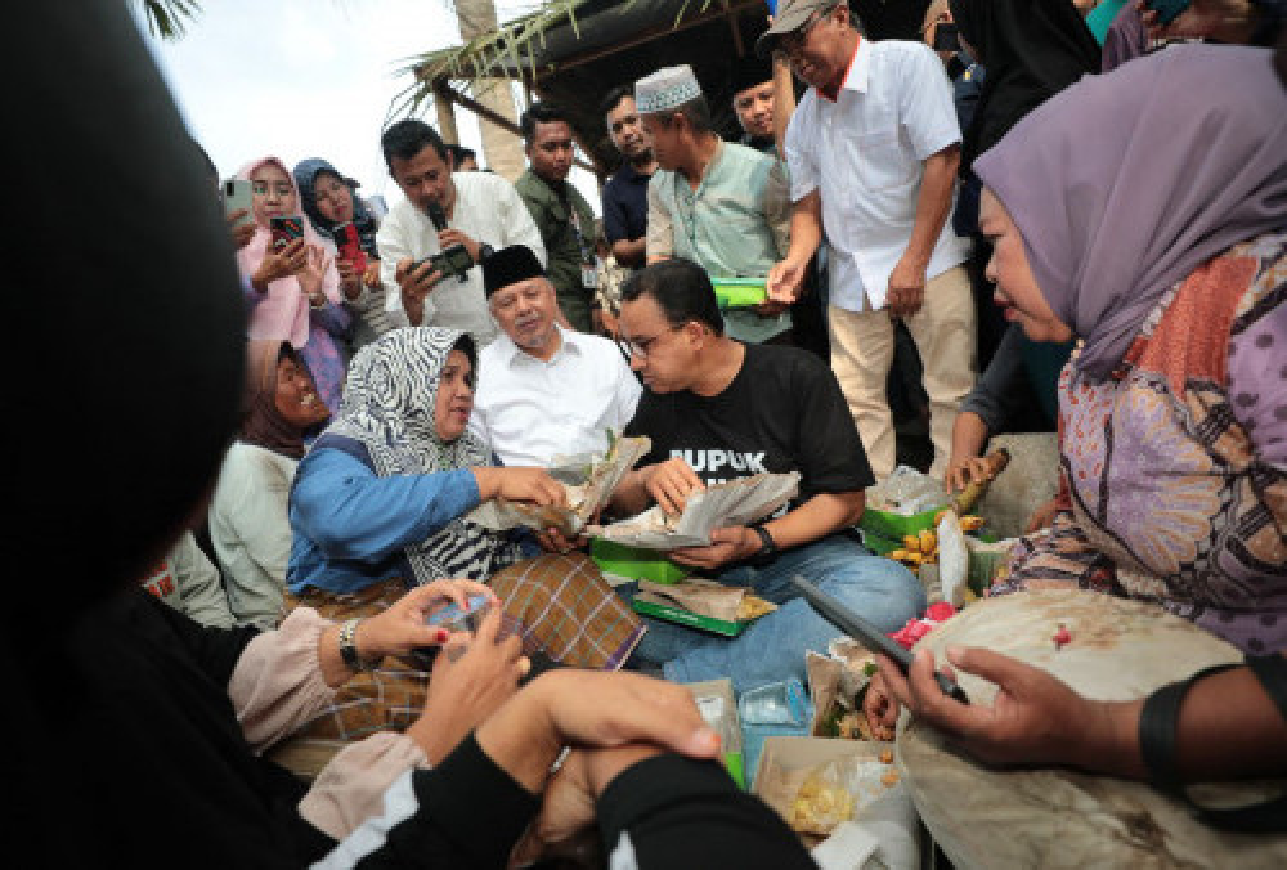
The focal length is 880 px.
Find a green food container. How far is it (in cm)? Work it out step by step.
Pixel: (688, 619)
Opposite edges: (631, 603), (745, 629)
Size in the image = sqrt((745 - 631)^2 + (629 - 603)^2) = 117 px
True size ≈ 18.3 cm
Depth = focal length * true size / size in the image = 880 * 18.3 / 117 = 137.6 cm
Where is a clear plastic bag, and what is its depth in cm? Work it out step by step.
Pixel: (837, 794)
Opposite edges: (791, 822), (884, 763)
Size in the image = sqrt((884 - 791)^2 + (822 - 763)^2) = 110 px
True size ≈ 12.2 cm
Depth = focal length * true size / size in the image = 880 * 12.2 / 110 = 97.6 cm
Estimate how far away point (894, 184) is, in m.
1.813
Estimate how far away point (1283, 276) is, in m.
0.772
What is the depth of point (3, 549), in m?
0.408
